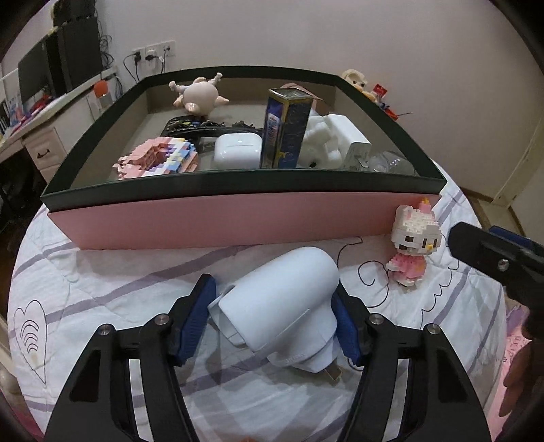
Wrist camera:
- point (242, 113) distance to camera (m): 0.236
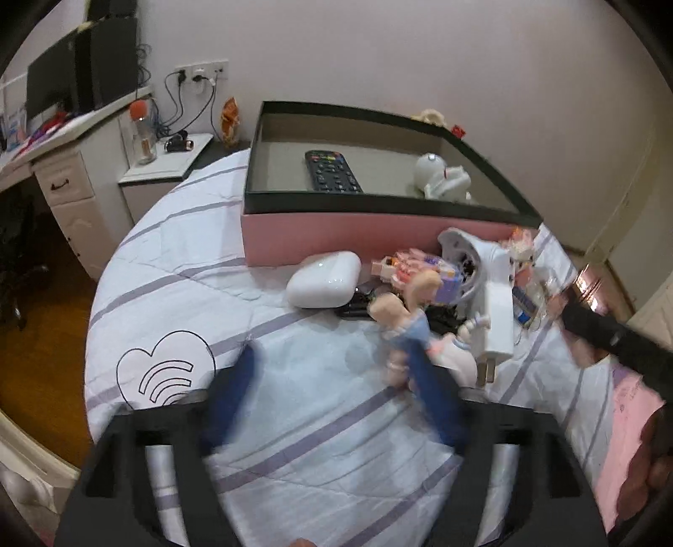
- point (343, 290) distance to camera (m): 0.148
